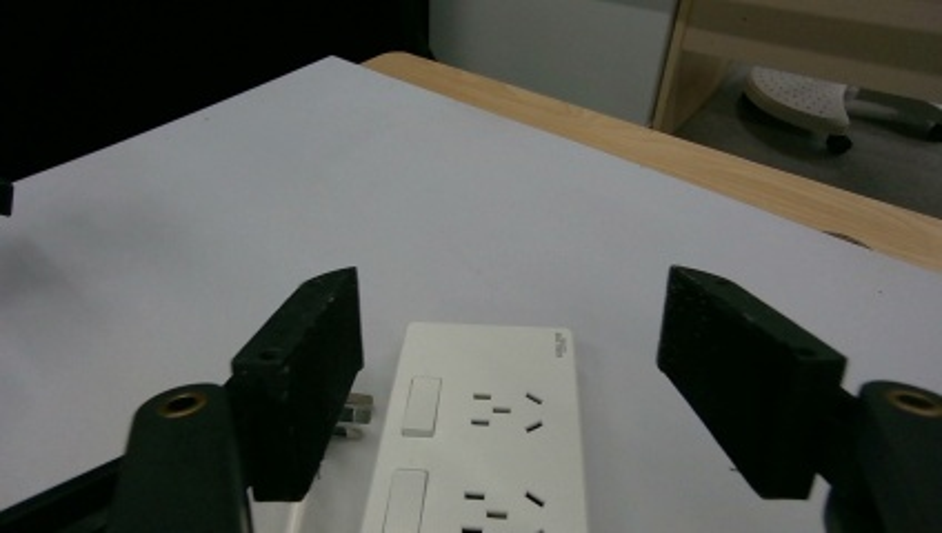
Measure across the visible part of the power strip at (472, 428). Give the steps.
Actual size ≈ 8.3 cm
Opposite edges: (385, 428), (578, 428)
Size in pixels = 578 − 385 = 193 px
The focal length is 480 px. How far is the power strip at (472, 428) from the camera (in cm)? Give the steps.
Depth = focal length × actual size / size in pixels = 480 × 8.3 / 193 = 20.6 cm
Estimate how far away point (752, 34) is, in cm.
117.5
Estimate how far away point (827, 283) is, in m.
0.29
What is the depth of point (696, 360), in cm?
9.2
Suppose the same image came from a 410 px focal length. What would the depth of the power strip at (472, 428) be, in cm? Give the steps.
Depth = focal length × actual size / size in pixels = 410 × 8.3 / 193 = 17.6 cm
